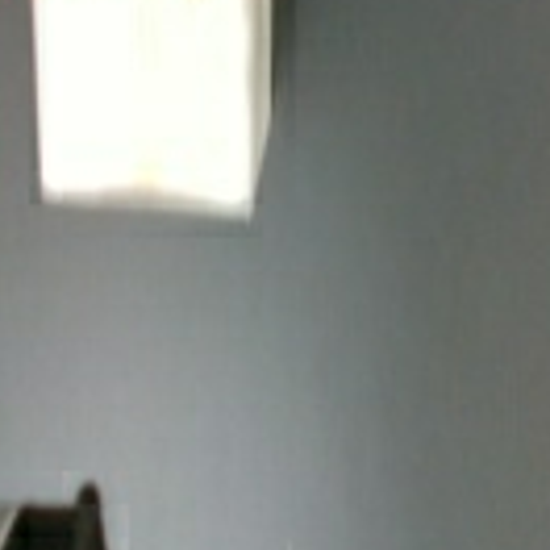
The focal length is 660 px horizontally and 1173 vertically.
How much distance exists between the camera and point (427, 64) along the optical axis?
12.8 cm

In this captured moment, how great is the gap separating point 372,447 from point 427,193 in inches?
1.35

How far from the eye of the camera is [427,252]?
0.135 metres

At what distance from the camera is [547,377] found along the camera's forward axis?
13.8 centimetres

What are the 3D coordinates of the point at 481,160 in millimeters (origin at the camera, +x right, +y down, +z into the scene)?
(42, -13, 131)

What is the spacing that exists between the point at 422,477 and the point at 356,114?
48 millimetres

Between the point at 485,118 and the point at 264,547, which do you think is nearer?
the point at 485,118

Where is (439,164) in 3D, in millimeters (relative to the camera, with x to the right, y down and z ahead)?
(34, -13, 132)

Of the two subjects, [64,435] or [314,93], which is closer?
[314,93]

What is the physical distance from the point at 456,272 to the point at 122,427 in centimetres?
7.5

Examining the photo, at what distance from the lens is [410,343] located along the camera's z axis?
139mm

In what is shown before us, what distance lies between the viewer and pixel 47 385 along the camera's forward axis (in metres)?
0.150

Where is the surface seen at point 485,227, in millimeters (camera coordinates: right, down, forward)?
(44, -6, 133)

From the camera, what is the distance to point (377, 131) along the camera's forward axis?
5.18 inches

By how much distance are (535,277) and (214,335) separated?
0.069 metres

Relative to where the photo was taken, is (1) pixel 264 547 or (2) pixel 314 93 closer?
(2) pixel 314 93

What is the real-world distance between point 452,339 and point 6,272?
95 millimetres

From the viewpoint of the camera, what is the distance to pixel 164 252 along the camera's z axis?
14.2cm

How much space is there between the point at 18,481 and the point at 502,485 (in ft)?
0.352

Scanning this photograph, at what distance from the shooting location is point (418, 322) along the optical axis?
138 millimetres

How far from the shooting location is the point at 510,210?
5.22 inches
